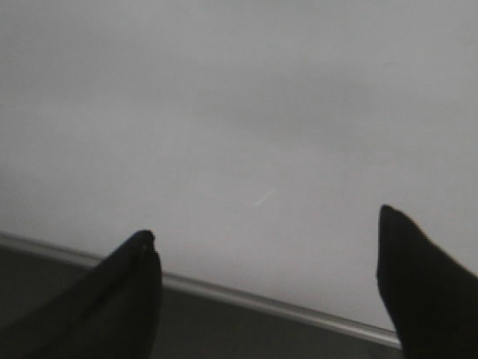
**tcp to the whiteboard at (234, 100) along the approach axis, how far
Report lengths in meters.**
About 0.233 m

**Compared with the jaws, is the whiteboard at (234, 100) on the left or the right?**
Left

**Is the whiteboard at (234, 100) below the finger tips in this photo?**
No

